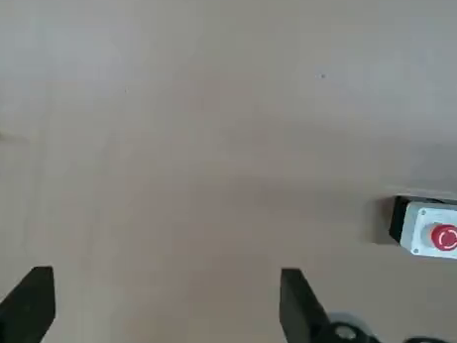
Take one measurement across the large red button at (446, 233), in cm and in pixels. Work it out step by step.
Physical size ≈ 3.6 cm
Edges: (446, 224), (446, 250)
Size in the image = 250 - 224 = 26 px
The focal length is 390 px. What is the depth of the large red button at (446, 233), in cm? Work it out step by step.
Distance = focal length · physical size / size in the image = 390 · 3.6 / 26 = 54.0 cm
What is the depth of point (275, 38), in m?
0.574
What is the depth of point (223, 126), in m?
0.596
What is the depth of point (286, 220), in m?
0.619
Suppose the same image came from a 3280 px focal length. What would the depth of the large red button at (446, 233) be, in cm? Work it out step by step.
Distance = focal length · physical size / size in the image = 3280 · 3.6 / 26 = 454.2 cm
